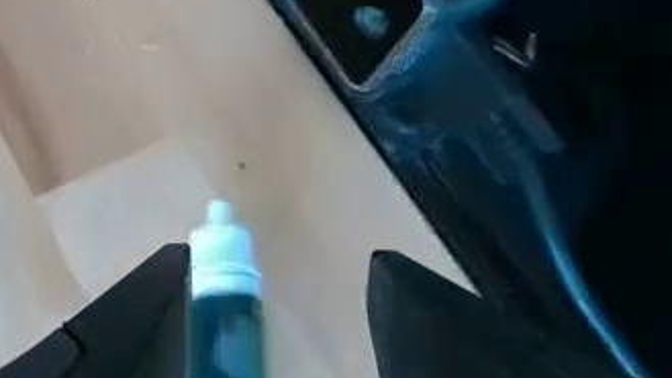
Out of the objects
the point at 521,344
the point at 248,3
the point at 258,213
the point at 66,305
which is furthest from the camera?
the point at 248,3

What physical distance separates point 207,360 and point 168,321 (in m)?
0.077

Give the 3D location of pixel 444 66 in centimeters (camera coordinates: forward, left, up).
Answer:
(19.2, -3.0, 3.5)

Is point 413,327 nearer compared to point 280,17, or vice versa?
point 413,327

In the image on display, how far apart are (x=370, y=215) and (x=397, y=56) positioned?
47 mm

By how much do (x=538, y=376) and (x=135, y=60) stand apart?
161 mm

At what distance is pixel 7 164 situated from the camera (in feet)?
0.555

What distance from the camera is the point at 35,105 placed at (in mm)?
179

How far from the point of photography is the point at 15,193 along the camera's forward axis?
167mm

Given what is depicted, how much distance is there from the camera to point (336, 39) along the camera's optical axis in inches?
7.87

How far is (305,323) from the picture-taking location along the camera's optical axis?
18.0 cm

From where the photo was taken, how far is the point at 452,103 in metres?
0.195

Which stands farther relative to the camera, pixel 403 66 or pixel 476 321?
pixel 403 66

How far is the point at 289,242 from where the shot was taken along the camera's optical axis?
0.188 meters

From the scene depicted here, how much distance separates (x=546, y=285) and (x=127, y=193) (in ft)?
0.406

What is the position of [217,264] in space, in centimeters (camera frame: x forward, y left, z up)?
(16.2, 3.0, -1.9)

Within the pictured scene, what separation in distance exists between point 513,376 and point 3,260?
13.5 centimetres

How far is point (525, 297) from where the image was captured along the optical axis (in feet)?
0.667

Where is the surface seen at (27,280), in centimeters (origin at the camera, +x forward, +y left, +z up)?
(15.9, 7.8, -2.3)

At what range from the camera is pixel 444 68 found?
0.192m

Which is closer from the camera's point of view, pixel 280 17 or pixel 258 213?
pixel 258 213

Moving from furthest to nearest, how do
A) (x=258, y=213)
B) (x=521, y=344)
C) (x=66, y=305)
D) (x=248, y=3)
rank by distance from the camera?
(x=248, y=3), (x=258, y=213), (x=66, y=305), (x=521, y=344)

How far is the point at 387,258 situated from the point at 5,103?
0.424 feet
